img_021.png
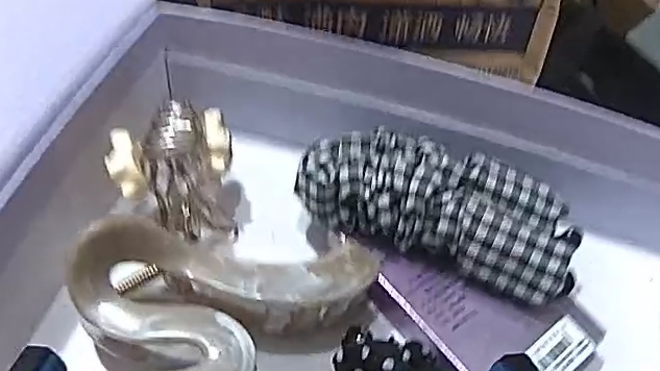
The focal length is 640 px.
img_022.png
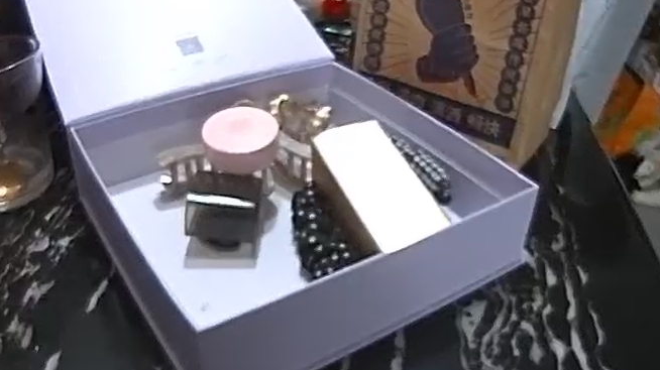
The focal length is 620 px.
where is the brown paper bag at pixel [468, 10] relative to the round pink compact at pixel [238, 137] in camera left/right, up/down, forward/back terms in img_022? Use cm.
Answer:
right: 15.8 centimetres, up: 10.2 centimetres, forward: 4.6 centimetres
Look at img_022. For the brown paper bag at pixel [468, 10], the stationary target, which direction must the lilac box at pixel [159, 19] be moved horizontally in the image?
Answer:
right
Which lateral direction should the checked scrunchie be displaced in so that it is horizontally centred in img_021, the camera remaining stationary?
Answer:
left
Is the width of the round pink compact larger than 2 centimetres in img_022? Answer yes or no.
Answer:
yes
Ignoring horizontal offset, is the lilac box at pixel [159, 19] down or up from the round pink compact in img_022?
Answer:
up
